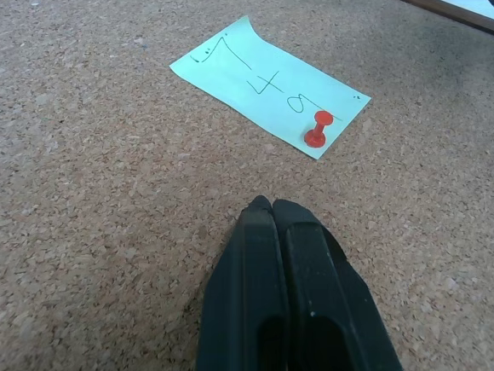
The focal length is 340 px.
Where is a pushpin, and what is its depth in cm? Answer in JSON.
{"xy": [318, 130], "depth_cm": 12.4}
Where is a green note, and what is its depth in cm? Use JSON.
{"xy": [267, 84], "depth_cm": 14.8}
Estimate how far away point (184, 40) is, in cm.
16.0
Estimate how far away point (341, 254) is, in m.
0.07
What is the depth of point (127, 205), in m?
0.10
